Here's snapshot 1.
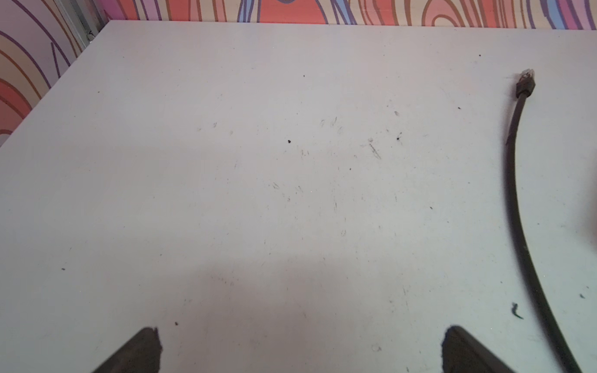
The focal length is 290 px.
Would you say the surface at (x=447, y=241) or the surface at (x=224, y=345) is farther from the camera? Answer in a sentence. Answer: Given the surface at (x=447, y=241) and the surface at (x=224, y=345), the farther one from the lens is the surface at (x=447, y=241).
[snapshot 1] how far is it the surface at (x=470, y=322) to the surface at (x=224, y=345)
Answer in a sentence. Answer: Measured in 3D, the distance from the surface at (x=470, y=322) to the surface at (x=224, y=345) is 135 mm.
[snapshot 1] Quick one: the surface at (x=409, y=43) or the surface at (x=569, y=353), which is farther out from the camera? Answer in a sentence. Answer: Ranking the surface at (x=569, y=353) and the surface at (x=409, y=43) by depth, the farther comes out as the surface at (x=409, y=43).
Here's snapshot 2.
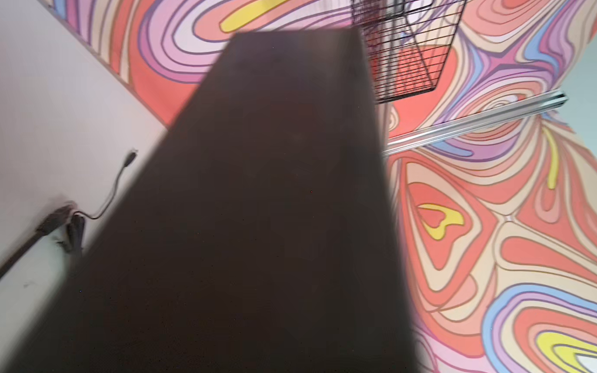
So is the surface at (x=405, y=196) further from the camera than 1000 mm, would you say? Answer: no
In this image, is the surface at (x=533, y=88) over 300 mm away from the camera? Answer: yes
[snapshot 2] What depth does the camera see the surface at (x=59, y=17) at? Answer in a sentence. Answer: Looking through the camera, the surface at (x=59, y=17) is about 388 mm away.
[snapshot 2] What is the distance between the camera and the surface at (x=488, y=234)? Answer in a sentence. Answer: The depth at the surface at (x=488, y=234) is 698 mm.
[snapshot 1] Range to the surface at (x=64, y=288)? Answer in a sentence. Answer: The photo places the surface at (x=64, y=288) at a depth of 176 mm.
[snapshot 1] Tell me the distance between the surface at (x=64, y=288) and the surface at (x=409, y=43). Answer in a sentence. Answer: The estimated distance from the surface at (x=409, y=43) to the surface at (x=64, y=288) is 383 mm.
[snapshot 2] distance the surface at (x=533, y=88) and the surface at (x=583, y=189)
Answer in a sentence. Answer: In the real scene, the surface at (x=533, y=88) and the surface at (x=583, y=189) are separated by 266 mm, point to point.
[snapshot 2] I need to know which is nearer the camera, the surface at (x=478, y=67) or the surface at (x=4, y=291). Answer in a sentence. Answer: Of the surface at (x=478, y=67) and the surface at (x=4, y=291), nearest the camera position is the surface at (x=4, y=291).
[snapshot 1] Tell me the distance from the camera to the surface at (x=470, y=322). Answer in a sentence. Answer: The distance between the camera and the surface at (x=470, y=322) comes out to 163 mm.
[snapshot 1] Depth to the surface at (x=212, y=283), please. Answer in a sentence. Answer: The surface at (x=212, y=283) lies at roughly 176 mm from the camera.
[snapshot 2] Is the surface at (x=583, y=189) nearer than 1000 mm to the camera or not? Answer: yes
